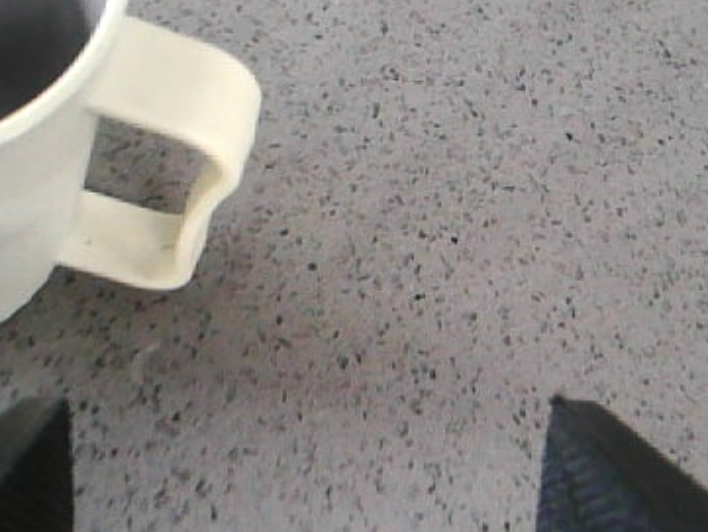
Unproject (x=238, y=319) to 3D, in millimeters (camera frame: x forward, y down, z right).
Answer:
(227, 12, -27)

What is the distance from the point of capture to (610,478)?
0.089 metres

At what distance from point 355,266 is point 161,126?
0.318ft

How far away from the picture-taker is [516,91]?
0.917 feet

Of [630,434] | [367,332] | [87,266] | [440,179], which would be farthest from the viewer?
[440,179]

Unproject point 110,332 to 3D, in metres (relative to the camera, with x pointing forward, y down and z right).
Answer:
(0.217, 0.015, -0.055)

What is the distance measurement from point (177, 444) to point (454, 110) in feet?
0.396

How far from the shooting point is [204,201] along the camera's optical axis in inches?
7.08

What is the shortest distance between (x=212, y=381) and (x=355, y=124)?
0.268ft

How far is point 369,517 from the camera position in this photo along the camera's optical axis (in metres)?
0.219

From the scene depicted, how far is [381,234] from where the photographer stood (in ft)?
0.814

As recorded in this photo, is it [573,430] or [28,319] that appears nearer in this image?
[573,430]

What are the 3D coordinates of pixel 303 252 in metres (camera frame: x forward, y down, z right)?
(0.239, -0.003, -0.013)

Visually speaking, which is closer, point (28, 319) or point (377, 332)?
point (28, 319)

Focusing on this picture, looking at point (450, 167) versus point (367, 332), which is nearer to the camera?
point (367, 332)

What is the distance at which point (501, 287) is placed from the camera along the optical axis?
254mm

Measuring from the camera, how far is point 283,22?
0.263m

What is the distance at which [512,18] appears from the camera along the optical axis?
0.289 m

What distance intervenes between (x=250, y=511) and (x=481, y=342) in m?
0.073

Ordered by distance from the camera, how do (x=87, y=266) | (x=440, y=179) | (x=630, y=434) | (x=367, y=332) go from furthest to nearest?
(x=440, y=179) > (x=367, y=332) > (x=87, y=266) > (x=630, y=434)

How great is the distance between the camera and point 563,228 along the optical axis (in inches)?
10.51

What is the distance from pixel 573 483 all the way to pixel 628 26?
236mm

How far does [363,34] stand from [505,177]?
56 millimetres
